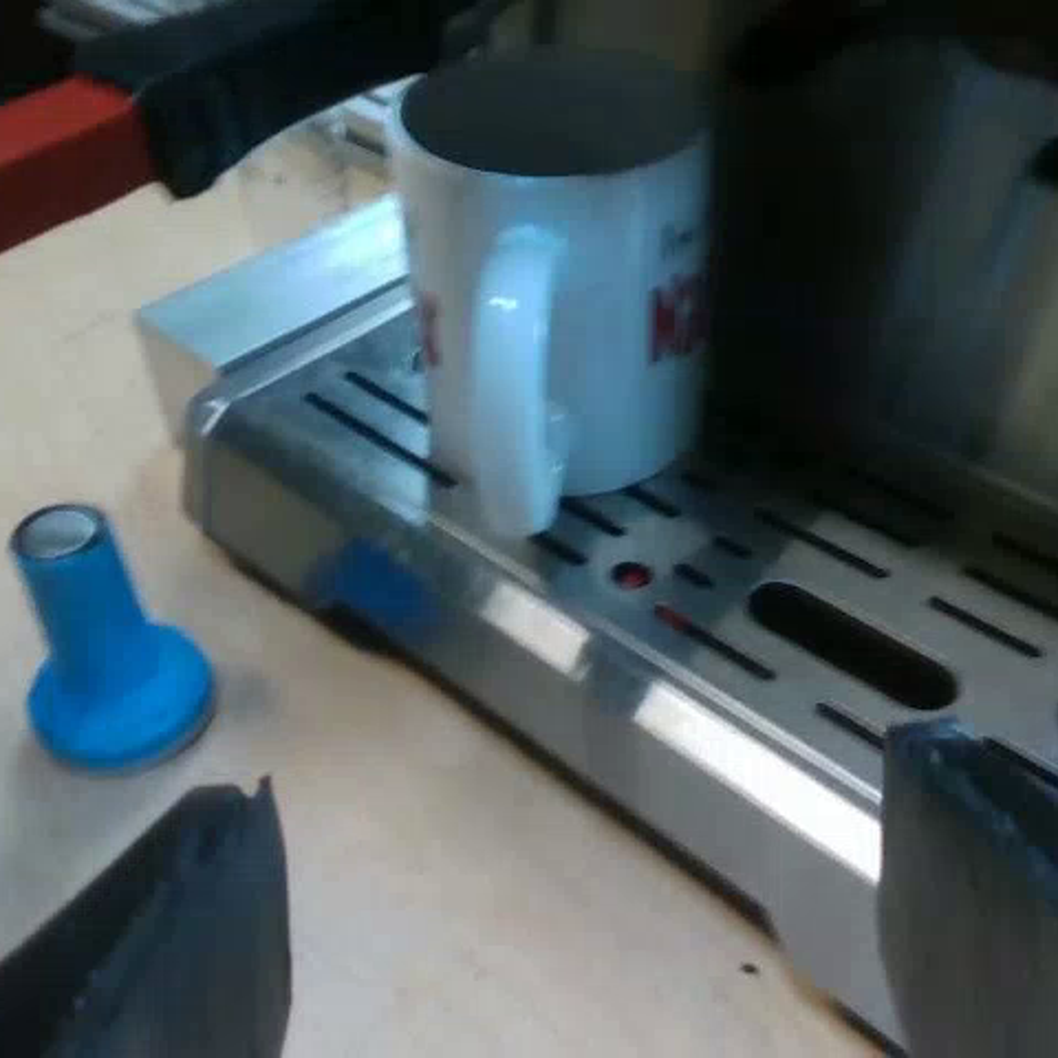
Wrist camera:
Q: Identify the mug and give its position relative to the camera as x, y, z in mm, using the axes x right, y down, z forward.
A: (8, -40, 344)
